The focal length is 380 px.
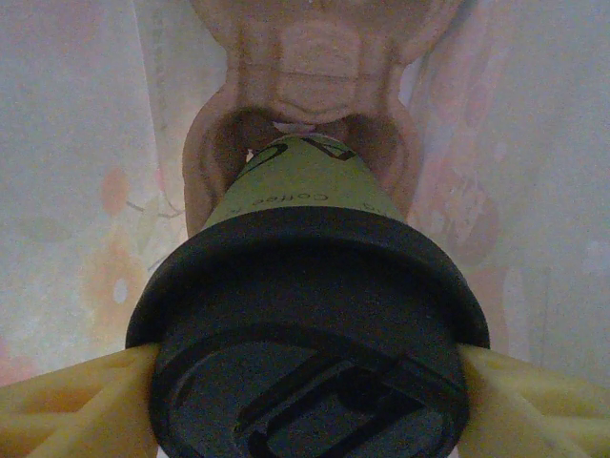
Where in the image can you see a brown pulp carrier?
[305,57]

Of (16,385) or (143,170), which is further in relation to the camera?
(143,170)

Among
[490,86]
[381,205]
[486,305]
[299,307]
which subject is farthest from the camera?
[486,305]

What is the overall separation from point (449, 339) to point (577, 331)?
11.52 inches

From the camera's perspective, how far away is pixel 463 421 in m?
0.078

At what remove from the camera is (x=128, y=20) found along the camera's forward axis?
0.172 meters

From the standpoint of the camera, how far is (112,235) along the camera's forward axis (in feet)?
0.755

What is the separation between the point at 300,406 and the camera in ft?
0.251

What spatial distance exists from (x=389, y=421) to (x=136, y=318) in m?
0.060

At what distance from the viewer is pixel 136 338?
0.089 meters

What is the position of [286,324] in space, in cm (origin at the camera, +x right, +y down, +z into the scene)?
(-0.3, 1.7, 6.6)

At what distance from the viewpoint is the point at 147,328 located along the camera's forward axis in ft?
0.287

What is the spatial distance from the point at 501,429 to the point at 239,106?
126mm

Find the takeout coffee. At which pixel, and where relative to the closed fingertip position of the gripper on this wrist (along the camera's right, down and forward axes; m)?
[305,191], offset (-0.001, -0.043, 0.003)

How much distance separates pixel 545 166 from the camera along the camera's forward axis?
221 millimetres

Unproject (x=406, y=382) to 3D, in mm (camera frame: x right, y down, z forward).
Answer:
(19, 28, 69)

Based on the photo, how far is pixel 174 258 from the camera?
0.082 metres

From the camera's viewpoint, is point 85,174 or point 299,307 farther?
point 85,174

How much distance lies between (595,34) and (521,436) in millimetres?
212
